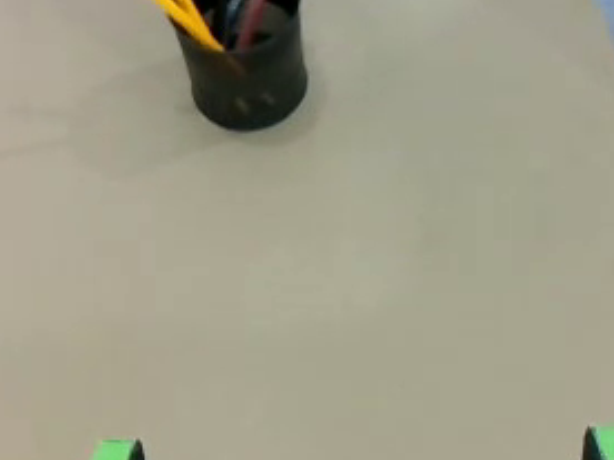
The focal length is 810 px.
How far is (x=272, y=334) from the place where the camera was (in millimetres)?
499

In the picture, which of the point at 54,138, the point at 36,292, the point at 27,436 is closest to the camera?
the point at 27,436

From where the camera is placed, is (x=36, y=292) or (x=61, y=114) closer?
(x=36, y=292)

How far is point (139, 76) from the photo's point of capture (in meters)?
0.570

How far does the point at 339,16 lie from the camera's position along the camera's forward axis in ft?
1.910

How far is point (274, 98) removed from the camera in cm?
52.4

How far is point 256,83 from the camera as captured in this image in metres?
0.501

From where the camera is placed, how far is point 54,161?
0.548 meters

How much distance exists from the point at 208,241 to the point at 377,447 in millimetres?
170

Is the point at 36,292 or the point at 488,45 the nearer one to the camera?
the point at 36,292

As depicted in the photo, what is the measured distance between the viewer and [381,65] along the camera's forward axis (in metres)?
0.566

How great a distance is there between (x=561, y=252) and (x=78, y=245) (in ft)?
1.044

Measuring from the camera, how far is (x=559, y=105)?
1.800 ft

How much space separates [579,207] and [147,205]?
289 millimetres

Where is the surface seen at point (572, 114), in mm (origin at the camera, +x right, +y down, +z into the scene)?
(187, -82, 546)

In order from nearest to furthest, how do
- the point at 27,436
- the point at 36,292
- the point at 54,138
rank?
the point at 27,436 → the point at 36,292 → the point at 54,138

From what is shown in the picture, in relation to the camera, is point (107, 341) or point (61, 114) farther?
point (61, 114)

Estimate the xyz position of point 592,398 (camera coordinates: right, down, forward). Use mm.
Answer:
(177, 106, 475)

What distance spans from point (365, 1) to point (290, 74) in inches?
4.54

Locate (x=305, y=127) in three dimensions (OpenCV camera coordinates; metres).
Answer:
(-0.001, -0.070, 0.550)

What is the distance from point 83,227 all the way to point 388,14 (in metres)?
0.267

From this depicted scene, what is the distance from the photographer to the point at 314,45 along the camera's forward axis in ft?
1.885

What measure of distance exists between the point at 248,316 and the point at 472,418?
0.152 m
